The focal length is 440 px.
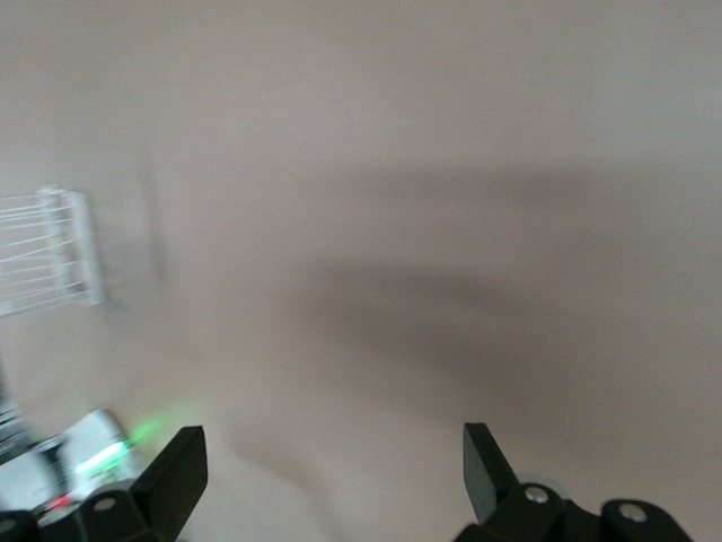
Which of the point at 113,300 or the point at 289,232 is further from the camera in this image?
the point at 113,300

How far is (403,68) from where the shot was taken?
0.45m

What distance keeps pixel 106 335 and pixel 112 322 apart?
2.11 inches

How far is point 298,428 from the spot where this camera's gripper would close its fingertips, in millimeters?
557

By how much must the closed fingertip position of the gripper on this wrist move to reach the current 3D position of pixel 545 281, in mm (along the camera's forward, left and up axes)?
(259, -187, 51)

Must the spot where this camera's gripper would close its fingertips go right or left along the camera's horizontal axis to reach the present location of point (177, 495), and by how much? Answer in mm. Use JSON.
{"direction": "left", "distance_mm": 43}

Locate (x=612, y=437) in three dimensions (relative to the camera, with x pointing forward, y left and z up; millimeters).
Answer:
(424, -243, -162)

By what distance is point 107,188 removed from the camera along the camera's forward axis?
31.93 inches

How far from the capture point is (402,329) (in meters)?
0.53

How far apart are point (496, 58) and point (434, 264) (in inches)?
8.29

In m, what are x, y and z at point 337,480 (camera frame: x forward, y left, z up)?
(0.660, 0.040, -0.315)

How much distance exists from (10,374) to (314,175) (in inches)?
58.77

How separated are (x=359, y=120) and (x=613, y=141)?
0.839ft

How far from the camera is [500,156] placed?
0.42 m

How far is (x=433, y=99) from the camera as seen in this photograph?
0.44m

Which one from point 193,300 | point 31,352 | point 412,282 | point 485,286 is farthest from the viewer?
point 31,352

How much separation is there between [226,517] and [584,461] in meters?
0.73

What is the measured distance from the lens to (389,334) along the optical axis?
0.54 meters

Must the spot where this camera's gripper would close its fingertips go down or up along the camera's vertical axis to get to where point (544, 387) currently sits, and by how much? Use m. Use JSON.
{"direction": "down", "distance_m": 0.059}

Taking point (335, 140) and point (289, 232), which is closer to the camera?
point (335, 140)

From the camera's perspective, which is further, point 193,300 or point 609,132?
point 193,300

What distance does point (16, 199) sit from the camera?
3.352ft

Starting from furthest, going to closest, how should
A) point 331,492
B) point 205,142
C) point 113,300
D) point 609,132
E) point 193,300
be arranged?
1. point 113,300
2. point 193,300
3. point 331,492
4. point 205,142
5. point 609,132

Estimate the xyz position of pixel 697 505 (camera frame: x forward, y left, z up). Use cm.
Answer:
(39.8, -30.6, -21.3)

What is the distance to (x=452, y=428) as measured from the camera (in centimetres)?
52.3

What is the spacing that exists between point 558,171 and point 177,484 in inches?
15.09

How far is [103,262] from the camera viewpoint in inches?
35.15
